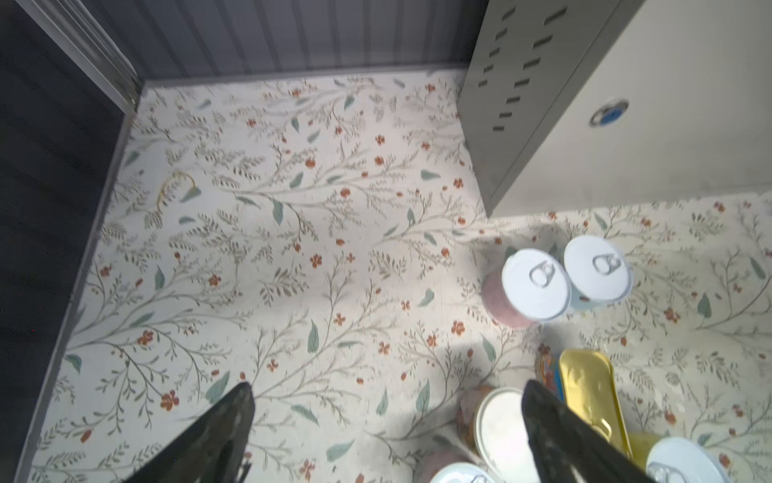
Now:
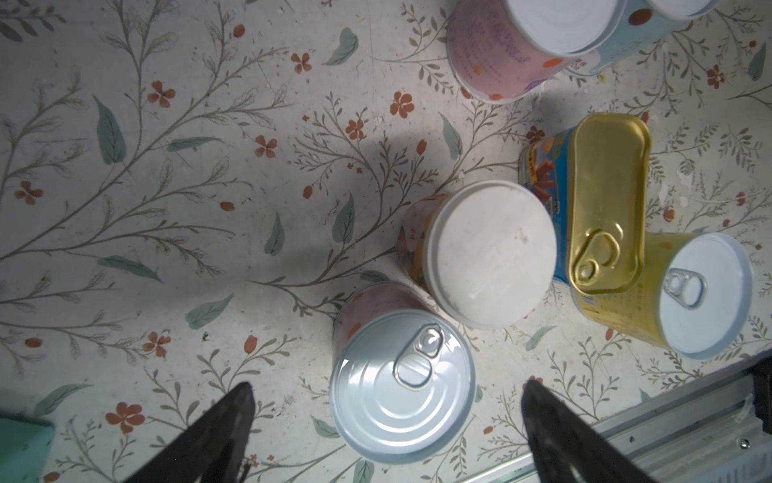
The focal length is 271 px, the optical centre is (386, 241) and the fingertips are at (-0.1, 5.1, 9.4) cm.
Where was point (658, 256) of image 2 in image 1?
[641, 451]
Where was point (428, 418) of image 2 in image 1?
out of view
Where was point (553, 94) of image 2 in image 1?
[551, 324]
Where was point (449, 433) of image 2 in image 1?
out of view
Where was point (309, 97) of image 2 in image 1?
[408, 322]
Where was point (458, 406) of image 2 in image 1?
out of view
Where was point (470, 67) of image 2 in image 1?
[495, 312]
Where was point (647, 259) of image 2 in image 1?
[634, 452]
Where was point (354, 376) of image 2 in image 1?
out of view
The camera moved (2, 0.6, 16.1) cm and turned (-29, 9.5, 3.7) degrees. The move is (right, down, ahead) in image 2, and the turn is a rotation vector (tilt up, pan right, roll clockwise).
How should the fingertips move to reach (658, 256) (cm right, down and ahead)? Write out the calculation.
In image 1: (641, 451)
Lens distortion: small
Without the rotation = (641, 451) rotated by (29, -9.5, -3.7) degrees = (538, 261)
Shift in x = 538 - 658 = -120 px
Pixels from centre = 538 - 386 = 152 px
Depth = (focal length · move right - pixels from centre · move ahead) / shift = (271 · 2 - 152 · 16.1) / (-120) = (542 - 2447.2) / (-120) = -1905.2 / (-120) = 15.9 cm
Right of the camera = (x - centre x) · depth / focal length = (658 - 386) · 15.9 / 271 = 16.0 cm
Down from the camera = (y - centre y) · depth / focal length = (256 - 241) · 15.9 / 271 = 0.9 cm
From the fingertips = (right, down, depth) - fingertips = (16.0, 0.9, 15.9) - (-0.1, 5.1, 9.4) = (16.1, -4.2, 6.5) cm
Is that point where the fingertips would close? no
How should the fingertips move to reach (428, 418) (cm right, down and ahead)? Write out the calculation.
In image 1: out of view, so can't triangulate
Estimated depth ≈ 13.9 cm
Right of the camera ≈ 2.1 cm
Down from the camera ≈ 8.5 cm
From the fingertips = (right, down, depth) - fingertips = (2.1, 8.5, 13.9) - (-0.1, 5.1, 9.4) = (2.2, 3.4, 4.5) cm
Is that point where the fingertips would close? no
